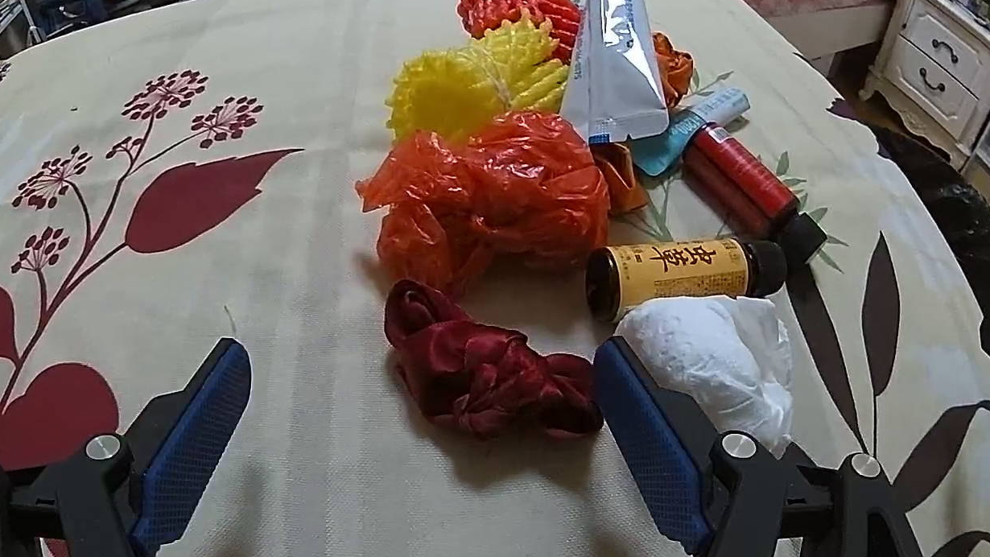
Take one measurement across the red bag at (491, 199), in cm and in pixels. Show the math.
Real size ≈ 6.8 cm
Edges: (381, 227), (601, 172)
Size in the image = √((601 − 381)² + (227 − 172)²) = 227 px
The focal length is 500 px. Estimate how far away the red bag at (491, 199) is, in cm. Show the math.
Depth = focal length × real size ÷ size in the image = 500 × 6.8 ÷ 227 = 15.0 cm
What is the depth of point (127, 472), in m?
0.06
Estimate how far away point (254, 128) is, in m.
0.23
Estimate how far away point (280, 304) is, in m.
0.16
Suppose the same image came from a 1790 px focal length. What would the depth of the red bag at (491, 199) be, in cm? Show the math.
Depth = focal length × real size ÷ size in the image = 1790 × 6.8 ÷ 227 = 53.6 cm
